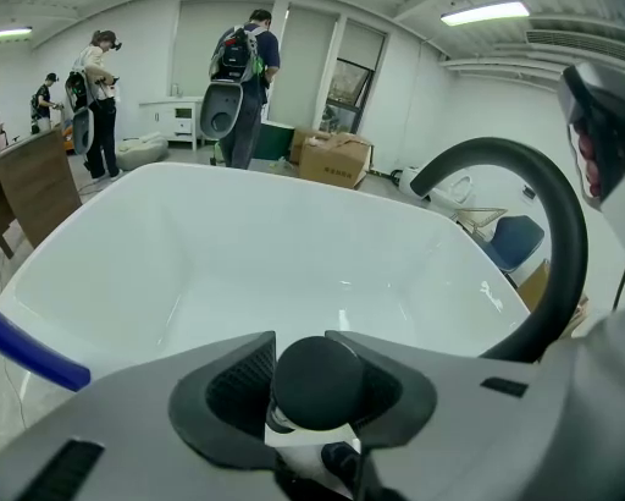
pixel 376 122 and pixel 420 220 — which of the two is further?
pixel 376 122

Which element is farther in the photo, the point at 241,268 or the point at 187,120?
the point at 187,120

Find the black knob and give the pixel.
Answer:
(319,380)

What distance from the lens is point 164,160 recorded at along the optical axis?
182.1cm

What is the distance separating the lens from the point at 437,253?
87.6cm

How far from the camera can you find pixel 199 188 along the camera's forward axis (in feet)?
2.011

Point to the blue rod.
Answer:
(9, 336)

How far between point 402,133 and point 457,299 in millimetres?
3441

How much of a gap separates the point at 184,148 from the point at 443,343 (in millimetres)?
3663

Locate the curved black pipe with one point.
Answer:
[554, 234]

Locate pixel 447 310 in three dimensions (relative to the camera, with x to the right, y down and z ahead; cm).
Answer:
(65.4, 29.5, 77.3)

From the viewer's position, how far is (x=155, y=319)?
1.731ft

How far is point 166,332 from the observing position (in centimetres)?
56.0

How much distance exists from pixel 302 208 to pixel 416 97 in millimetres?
3689

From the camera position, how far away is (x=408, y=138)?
3.008 meters

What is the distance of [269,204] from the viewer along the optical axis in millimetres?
696

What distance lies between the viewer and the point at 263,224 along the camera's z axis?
72.9 cm

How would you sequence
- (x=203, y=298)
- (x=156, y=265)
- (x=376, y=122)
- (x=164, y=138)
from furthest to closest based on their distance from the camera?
1. (x=376, y=122)
2. (x=164, y=138)
3. (x=203, y=298)
4. (x=156, y=265)

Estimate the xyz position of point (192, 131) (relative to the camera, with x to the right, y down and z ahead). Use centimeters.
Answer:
(-174.7, -175.5, 207.4)

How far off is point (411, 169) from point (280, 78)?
2747 millimetres
